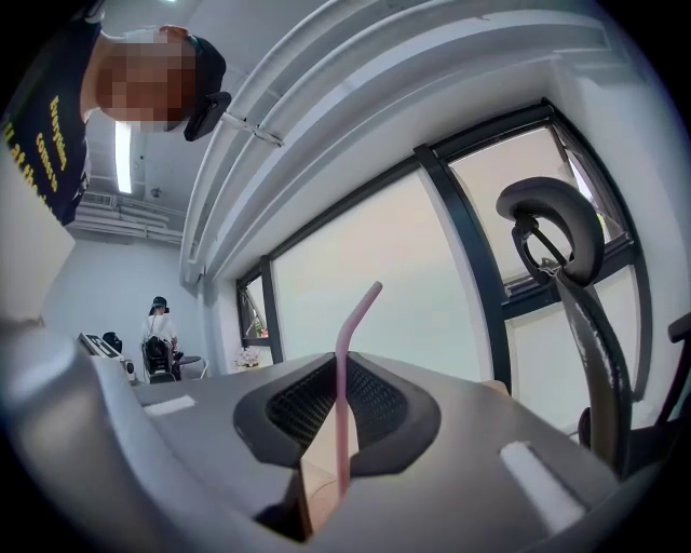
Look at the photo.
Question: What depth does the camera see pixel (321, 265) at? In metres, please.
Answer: 1.220

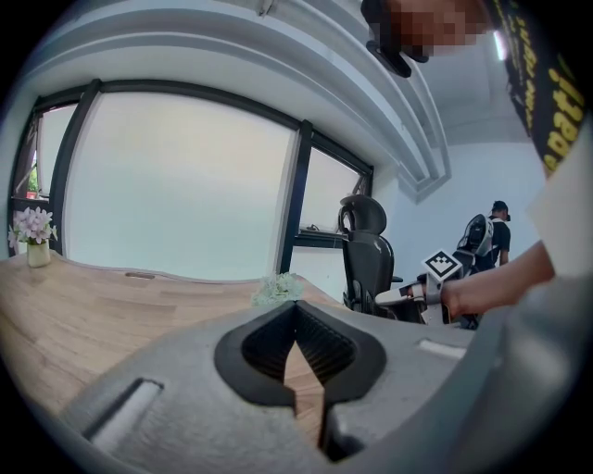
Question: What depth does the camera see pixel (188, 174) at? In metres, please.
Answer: 0.649

